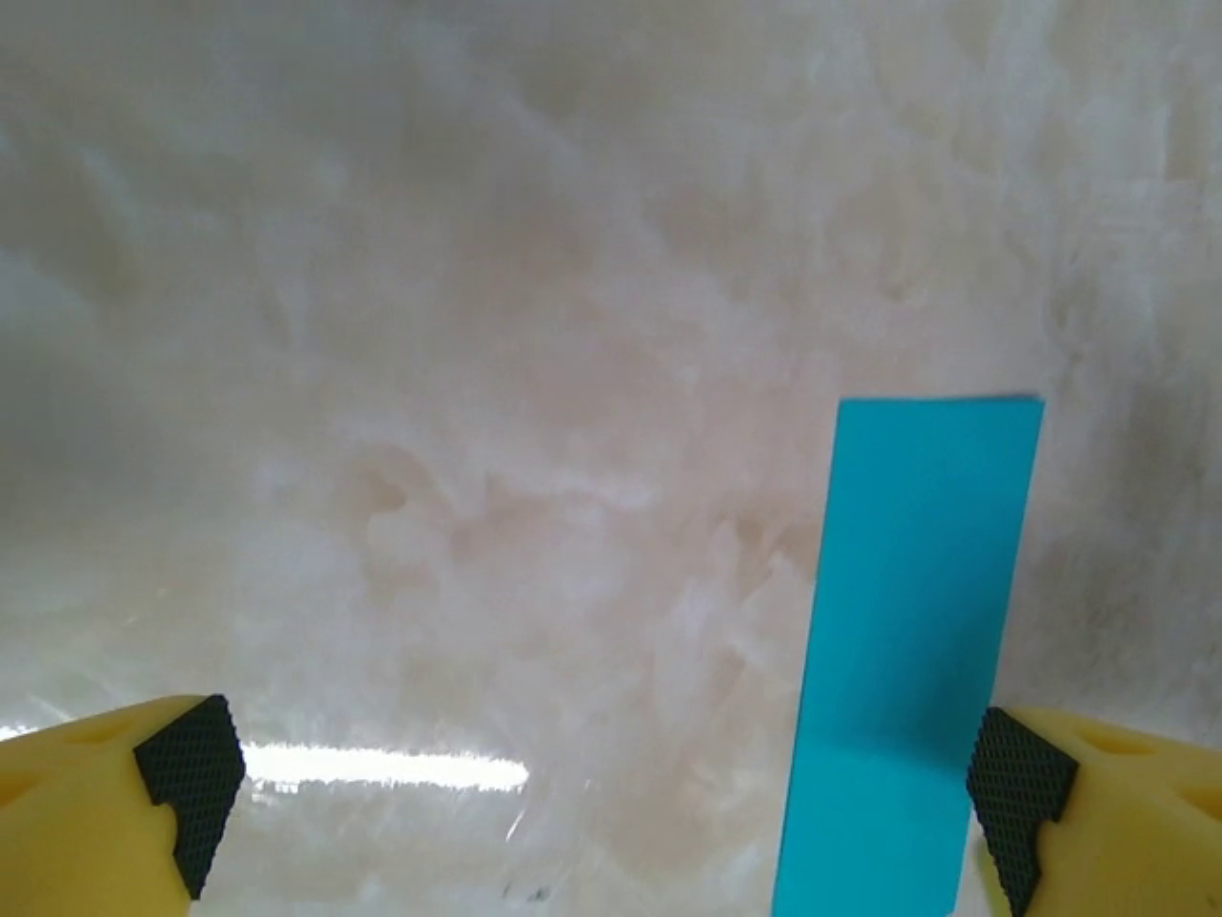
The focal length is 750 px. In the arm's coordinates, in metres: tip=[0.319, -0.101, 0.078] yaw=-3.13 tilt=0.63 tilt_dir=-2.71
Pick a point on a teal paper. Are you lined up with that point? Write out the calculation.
Teal paper: at (930, 476)
Going straight down, the gripper lands at: (419, 579)
Offset right in the image: about 0.159 m
Offset up in the image: about 0.002 m
Image right, in the arm's axes = (cos(yaw), sin(yaw)) = (cos(-3.13), sin(-3.13)) = (-1.000, -0.012)
Image up, in the arm's axes = (-sin(yaw), cos(yaw)) = (0.012, -1.000)
Move = offset right * image right + offset up * image up = 0.159 * (-1.000, -0.012) + 0.002 * (0.012, -1.000) = (-0.159, -0.004) m
Goal = tip + move = (0.319, -0.101) + (-0.159, -0.004) = (0.160, -0.105) m
Distance to move = sqrt((-0.159)^2 + (-0.004)^2) = 0.159 m
Lined up (within 0.02 m)? 0.159 >= 0.02, so no
